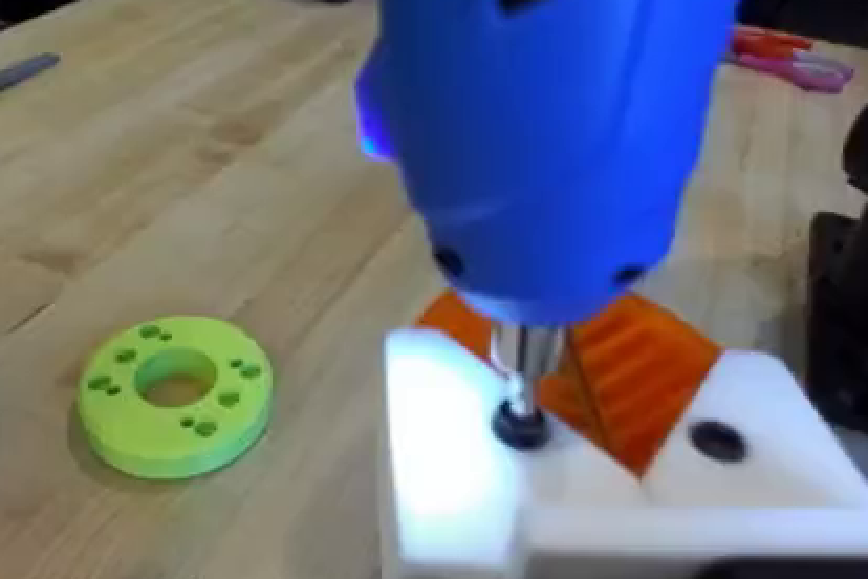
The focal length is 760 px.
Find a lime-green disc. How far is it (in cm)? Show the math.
Pixel: (162, 441)
Edge pixels: (78, 398), (269, 398)
Size in pixels = 269 − 78 = 191 px
Actual size ≈ 8.5 cm
Depth = focal length × actual size / size in pixels = 760 × 8.5 / 191 = 33.8 cm
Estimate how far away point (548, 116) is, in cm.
8.8
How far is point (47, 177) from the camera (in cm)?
52.3
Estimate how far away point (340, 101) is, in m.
0.640
